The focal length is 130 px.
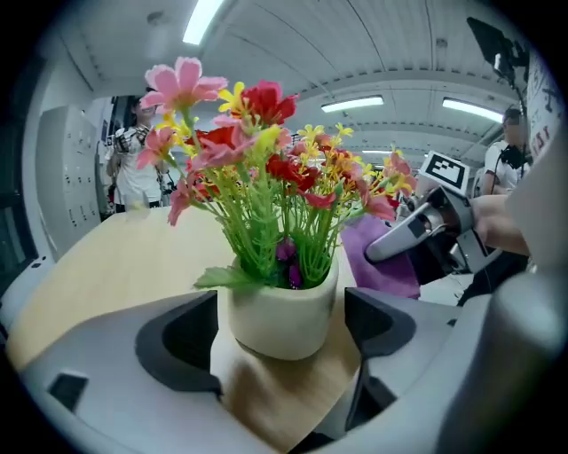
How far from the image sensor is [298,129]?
3.775 metres
